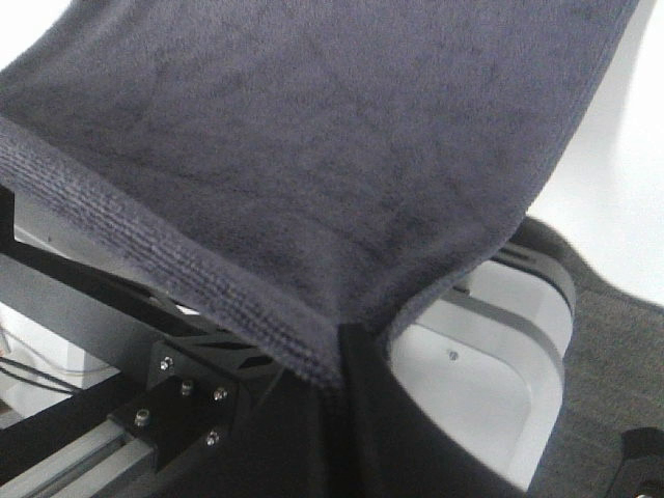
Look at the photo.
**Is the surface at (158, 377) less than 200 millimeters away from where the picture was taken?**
No.

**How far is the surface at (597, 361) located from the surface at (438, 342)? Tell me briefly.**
Somewhere around 654 millimeters.

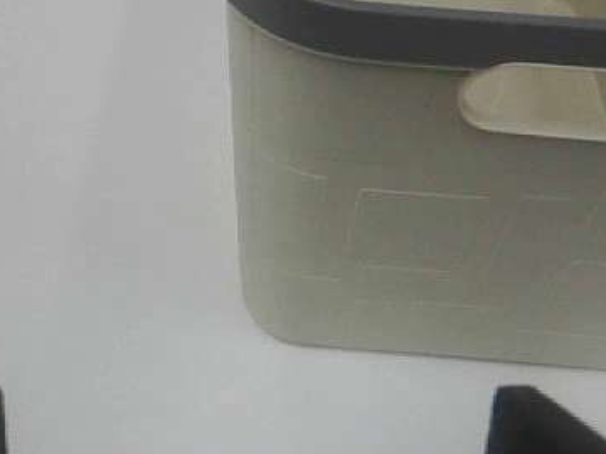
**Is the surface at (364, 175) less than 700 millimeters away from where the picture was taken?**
Yes.

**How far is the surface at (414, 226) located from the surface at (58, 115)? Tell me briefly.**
Somewhere around 261 millimeters.

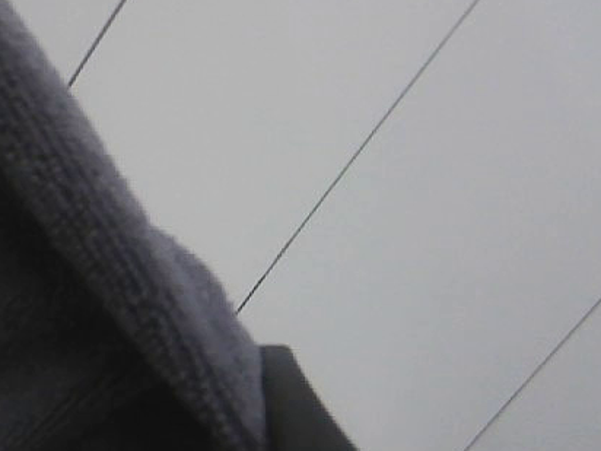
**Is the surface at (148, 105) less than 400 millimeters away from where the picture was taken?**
No.

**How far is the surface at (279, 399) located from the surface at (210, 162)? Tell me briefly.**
Somewhere around 596 millimeters.

